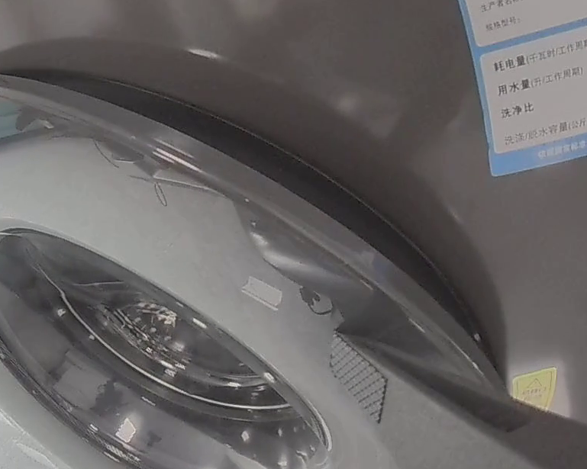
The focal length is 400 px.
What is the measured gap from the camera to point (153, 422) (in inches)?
14.94

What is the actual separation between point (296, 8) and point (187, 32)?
0.034 meters

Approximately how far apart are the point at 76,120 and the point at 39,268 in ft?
0.823

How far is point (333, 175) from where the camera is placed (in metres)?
0.128

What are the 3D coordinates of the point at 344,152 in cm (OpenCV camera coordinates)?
(1.6, -2.4, 12.2)

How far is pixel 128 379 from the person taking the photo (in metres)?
0.388

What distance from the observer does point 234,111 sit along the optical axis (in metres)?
0.119

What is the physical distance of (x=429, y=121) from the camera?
110 mm

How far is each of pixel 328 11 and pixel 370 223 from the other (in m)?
0.064

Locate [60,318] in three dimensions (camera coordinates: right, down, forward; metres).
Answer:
(-0.212, 0.090, 0.338)

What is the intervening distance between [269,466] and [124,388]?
16.4cm

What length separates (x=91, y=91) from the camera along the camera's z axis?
11.9 cm

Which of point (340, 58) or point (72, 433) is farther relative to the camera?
point (72, 433)

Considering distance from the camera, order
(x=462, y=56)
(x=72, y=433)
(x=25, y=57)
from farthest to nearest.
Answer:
(x=72, y=433)
(x=25, y=57)
(x=462, y=56)

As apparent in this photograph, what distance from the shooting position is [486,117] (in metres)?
0.106

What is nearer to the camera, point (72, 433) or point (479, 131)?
point (479, 131)

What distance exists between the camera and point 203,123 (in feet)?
0.395
